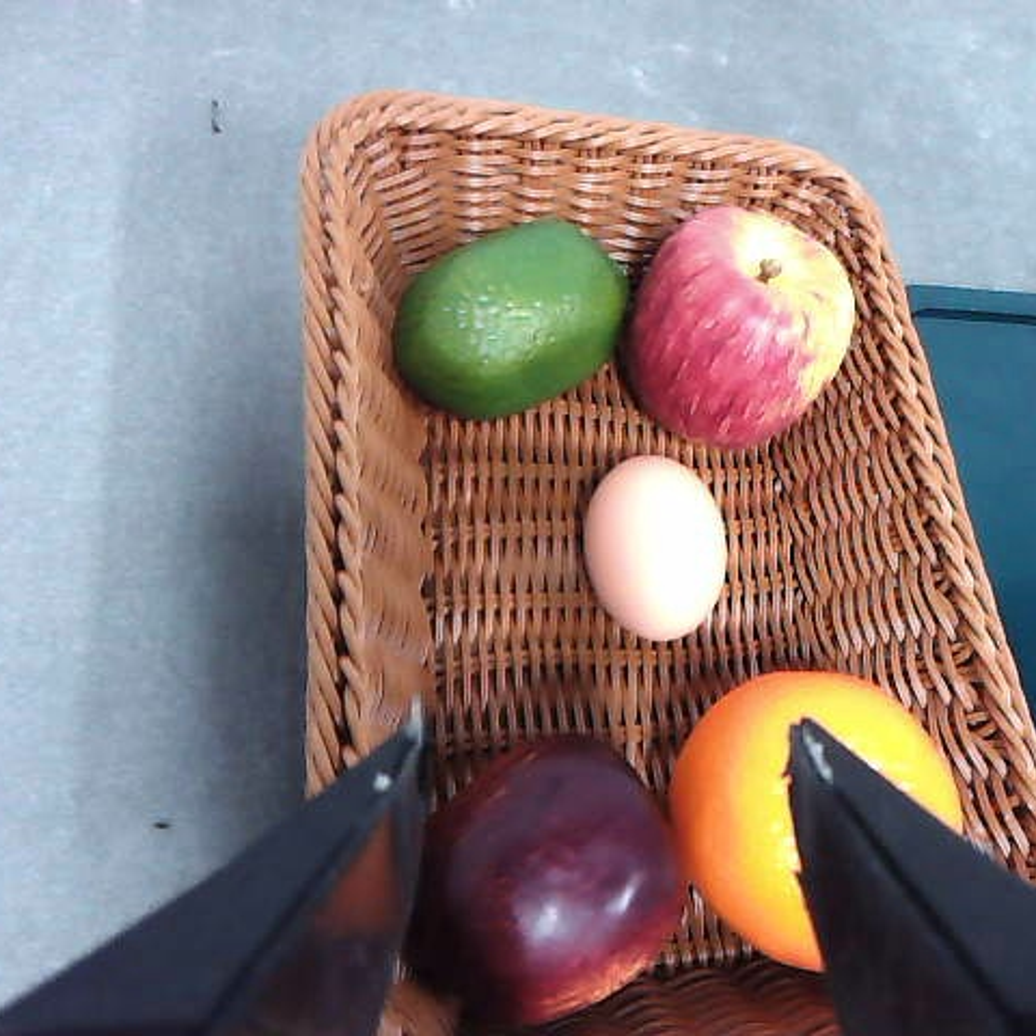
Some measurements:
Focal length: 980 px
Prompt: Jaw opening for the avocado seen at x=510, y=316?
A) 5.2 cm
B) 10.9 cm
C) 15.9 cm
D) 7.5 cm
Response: A) 5.2 cm

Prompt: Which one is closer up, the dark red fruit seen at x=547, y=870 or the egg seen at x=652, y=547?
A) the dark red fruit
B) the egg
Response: A) the dark red fruit

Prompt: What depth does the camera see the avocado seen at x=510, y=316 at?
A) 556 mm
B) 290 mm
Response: B) 290 mm

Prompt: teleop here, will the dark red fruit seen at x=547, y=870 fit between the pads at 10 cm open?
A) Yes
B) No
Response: A) Yes

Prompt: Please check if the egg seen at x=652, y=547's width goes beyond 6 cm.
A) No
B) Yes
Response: A) No

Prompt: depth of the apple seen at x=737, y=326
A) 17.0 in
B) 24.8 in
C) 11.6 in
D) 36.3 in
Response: C) 11.6 in

